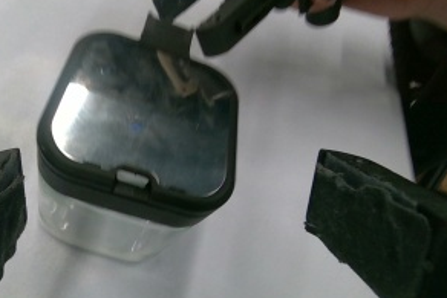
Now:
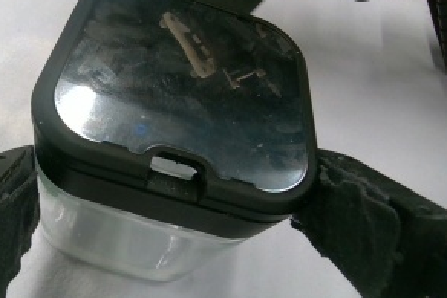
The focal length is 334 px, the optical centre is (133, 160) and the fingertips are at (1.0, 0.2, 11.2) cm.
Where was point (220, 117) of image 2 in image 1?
[167, 143]
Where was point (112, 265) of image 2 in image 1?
[94, 248]
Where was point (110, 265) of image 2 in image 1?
[93, 248]
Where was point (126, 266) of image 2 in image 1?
[105, 249]
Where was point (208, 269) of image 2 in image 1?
[173, 254]
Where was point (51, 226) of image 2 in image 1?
[47, 217]
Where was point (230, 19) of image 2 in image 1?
[184, 65]
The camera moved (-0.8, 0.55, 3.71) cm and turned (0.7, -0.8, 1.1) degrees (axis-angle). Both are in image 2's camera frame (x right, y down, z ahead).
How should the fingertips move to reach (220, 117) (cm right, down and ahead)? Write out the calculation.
Same point in image 1: (167, 143)
Lens distortion: small
Without the rotation = (167, 143) rotated by (-0.7, 0.8, -1.1) degrees = (171, 146)
Disparity in x = 171 - 220 = -49 px
Pixels from centre = 171 - 133 = 38 px
Depth = (focal length * move right - pixels from centre * move ahead) / disparity = (334 * (-0.8) - 38 * 3.71) / (-49) = (-267.2 - 140.98) / (-49) = -408.18 / (-49) = 8.3 cm
Right of the camera = (x - centre x) * depth / focal length = (220 - 133) * 8.3 / 334 = 2.2 cm
Down from the camera = (y - centre y) * depth / focal length = (117 - 160) * 8.3 / 334 = -1.1 cm
From the fingertips = (right, down, depth) - fingertips = (2.2, -1.1, 8.3) - (1.0, 0.2, 11.2) = (1.2, -1.3, -2.9) cm
Is that point where the fingertips would close? no
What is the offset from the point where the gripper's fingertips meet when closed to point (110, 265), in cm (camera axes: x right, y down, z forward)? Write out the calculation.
Same point in image 1: (93, 248)
Lens distortion: small
Without the rotation = (93, 248) rotated by (-0.7, 0.8, -1.1) degrees = (99, 253)
Disparity in y = 253 - 265 = -12 px
Pixels from centre = 253 - 160 = 93 px
Depth = (focal length * move down - pixels from centre * move ahead) / disparity = (334 * 0.55 - 93 * 3.71) / (-12) = (183.7 - 345.03) / (-12) = -161.33 / (-12) = 13.4 cm
Right of the camera = (x - centre x) * depth / focal length = (110 - 133) * 13.4 / 334 = -0.9 cm
Down from the camera = (y - centre y) * depth / focal length = (265 - 160) * 13.4 / 334 = 4.2 cm
From the fingertips = (right, down, depth) - fingertips = (-0.9, 4.2, 13.4) - (1.0, 0.2, 11.2) = (-1.9, 4.0, 2.2) cm
Is that point where the fingertips would close? no
